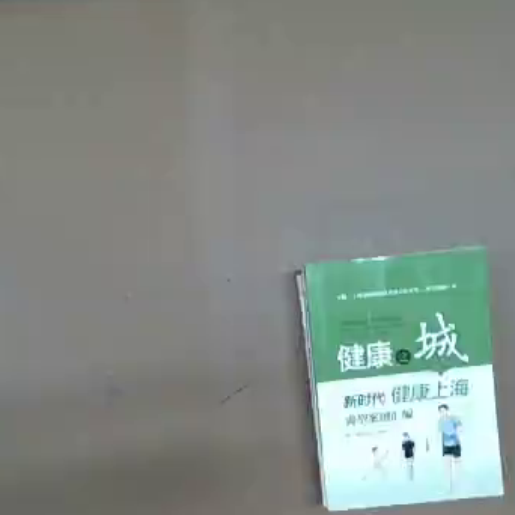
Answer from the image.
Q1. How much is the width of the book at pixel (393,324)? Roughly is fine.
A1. About 18 centimetres

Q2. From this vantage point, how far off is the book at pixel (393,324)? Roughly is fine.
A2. About 55 centimetres

